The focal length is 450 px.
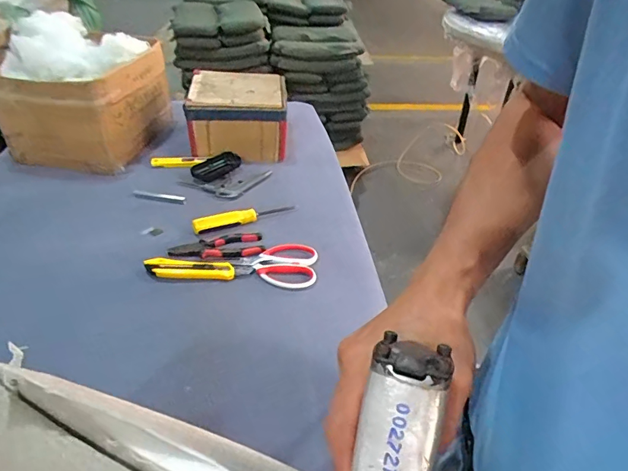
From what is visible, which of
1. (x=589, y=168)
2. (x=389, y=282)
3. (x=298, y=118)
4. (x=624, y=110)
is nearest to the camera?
(x=624, y=110)

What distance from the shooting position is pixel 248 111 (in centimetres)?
95.2

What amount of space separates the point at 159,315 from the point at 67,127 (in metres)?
0.494

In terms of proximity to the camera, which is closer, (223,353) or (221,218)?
(223,353)

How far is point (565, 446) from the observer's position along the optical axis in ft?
0.846

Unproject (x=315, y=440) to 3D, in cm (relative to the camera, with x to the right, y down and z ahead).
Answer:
(0.2, 23.2, 50.6)

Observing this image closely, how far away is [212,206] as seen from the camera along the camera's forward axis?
2.841 feet

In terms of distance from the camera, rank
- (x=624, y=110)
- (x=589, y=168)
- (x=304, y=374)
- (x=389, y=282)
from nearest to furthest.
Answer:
(x=624, y=110) < (x=589, y=168) < (x=304, y=374) < (x=389, y=282)

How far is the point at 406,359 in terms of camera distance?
0.759ft

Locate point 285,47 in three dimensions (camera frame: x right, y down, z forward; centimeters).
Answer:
(-13.4, -87.7, 209.2)

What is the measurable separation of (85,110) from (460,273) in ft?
2.706

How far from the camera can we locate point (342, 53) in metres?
2.102

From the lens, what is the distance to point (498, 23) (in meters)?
2.000

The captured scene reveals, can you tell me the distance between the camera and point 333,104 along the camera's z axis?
226.5 centimetres

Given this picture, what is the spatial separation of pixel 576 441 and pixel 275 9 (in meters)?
2.389

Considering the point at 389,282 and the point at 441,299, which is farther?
the point at 389,282

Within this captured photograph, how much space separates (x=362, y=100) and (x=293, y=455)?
219.8cm

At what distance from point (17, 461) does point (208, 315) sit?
0.355 metres

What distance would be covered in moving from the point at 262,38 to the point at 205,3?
70.7 cm

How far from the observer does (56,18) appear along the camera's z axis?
937 millimetres

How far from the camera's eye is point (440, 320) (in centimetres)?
29.0

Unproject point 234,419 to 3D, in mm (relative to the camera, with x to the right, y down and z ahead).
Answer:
(-93, 216, 525)

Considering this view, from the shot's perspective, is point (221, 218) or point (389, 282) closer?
point (221, 218)
